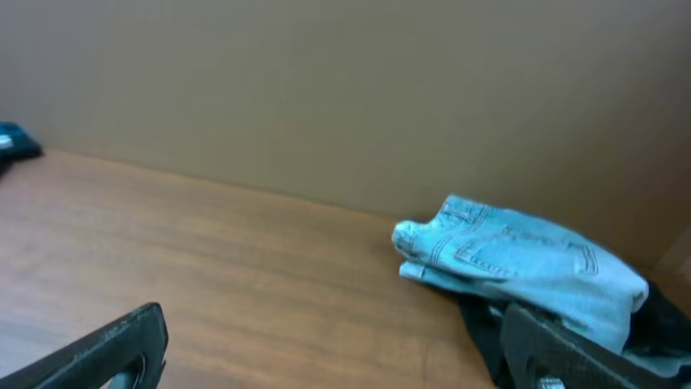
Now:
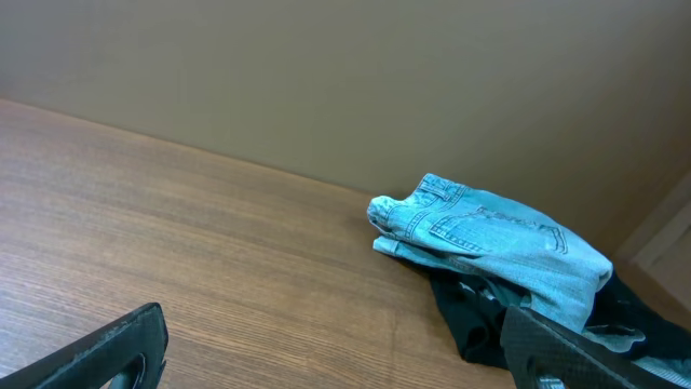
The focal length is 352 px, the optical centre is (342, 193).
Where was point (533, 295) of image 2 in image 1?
[564, 319]
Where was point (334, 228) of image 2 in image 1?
[360, 256]
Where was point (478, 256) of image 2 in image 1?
[505, 280]
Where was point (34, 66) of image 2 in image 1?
[79, 120]
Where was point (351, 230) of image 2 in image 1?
[377, 257]
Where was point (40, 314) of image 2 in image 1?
hidden
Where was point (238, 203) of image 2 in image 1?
[266, 237]
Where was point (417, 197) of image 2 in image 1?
[441, 220]
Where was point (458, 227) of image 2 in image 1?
[483, 250]
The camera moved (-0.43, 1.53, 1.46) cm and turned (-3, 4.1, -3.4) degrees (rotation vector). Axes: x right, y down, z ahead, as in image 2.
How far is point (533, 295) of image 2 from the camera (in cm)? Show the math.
Same point in image 1: (564, 319)
Lens distortion: small
Corrected for the turn = (564, 319) rotated by (3, -4.1, 3.4) degrees = (520, 305)
Disparity in x = 520 - 533 = -13 px
Pixels from centre = 520 - 342 = 178 px
Depth = (focal length * move right - pixels from centre * move ahead) / disparity = (352 * (-0.43) - 178 * 1.46) / (-13) = (-151.36 - 259.88) / (-13) = -411.24 / (-13) = 31.6 cm
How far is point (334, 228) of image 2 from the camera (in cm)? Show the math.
Same point in image 1: (360, 256)
Lens distortion: small
Corrected for the turn = (360, 256) rotated by (3, -4.1, 3.4) degrees = (332, 237)
Disparity in y = 237 - 228 = 9 px, too small to triangulate
Estimated depth ~ 50.2 cm
